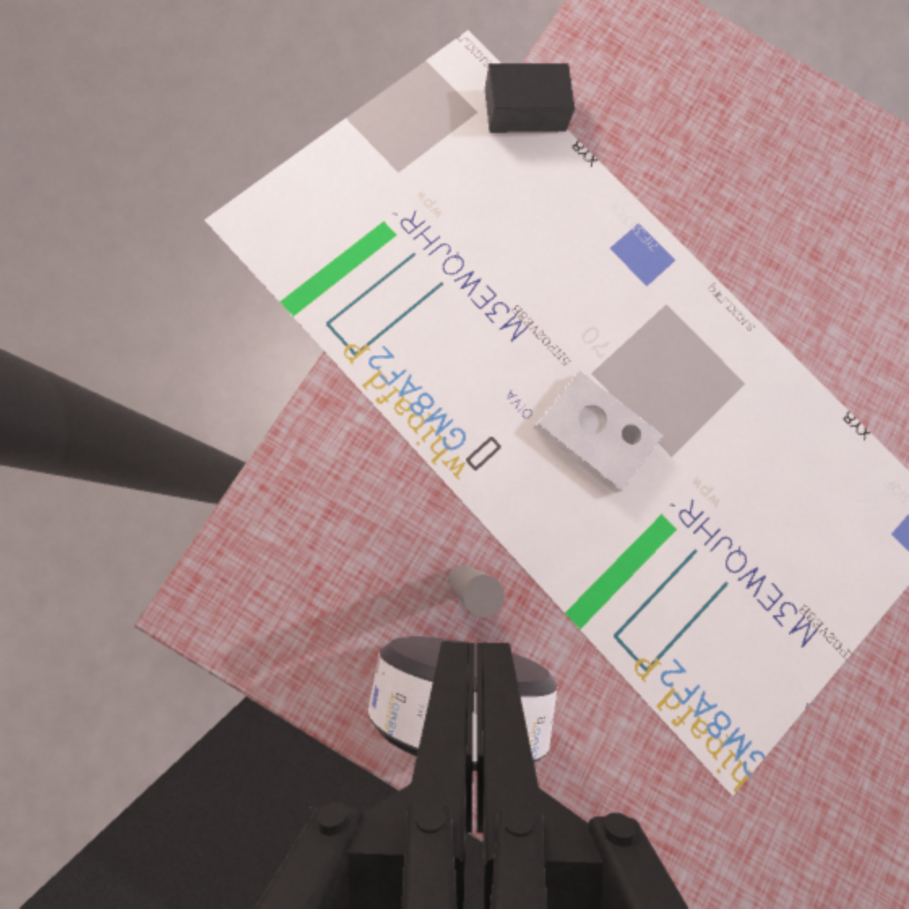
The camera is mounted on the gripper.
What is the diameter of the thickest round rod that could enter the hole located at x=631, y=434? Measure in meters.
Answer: 0.012 meters.
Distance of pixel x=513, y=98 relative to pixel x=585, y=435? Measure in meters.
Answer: 0.217 meters.
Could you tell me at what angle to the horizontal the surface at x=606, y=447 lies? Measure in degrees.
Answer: 0°.
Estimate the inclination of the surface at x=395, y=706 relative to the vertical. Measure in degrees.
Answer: 42°.
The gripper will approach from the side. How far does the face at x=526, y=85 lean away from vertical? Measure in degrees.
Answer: 90°.
